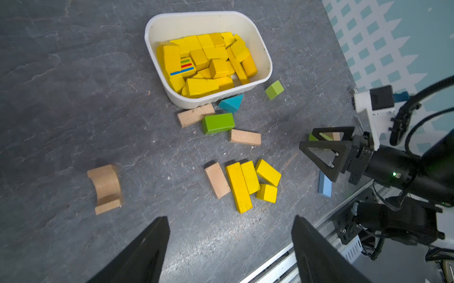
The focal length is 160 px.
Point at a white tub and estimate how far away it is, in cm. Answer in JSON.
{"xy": [168, 27], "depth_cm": 30.0}
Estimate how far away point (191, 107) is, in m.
0.302
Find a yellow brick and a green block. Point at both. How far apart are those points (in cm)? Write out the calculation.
Yellow brick: pixel (267, 193), depth ~ 32.2 cm
Green block: pixel (218, 123), depth ~ 31.4 cm
Gap in the image plane ~ 16.7 cm
Depth gap = 32.2 - 31.4 = 0.8 cm
Distance = sqrt(gap in the image plane**2 + depth gap**2) = sqrt(16.7**2 + 0.8**2) = 16.7 cm
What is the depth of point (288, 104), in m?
0.439
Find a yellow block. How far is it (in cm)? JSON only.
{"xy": [238, 187], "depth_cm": 31.6}
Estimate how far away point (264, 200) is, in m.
0.328
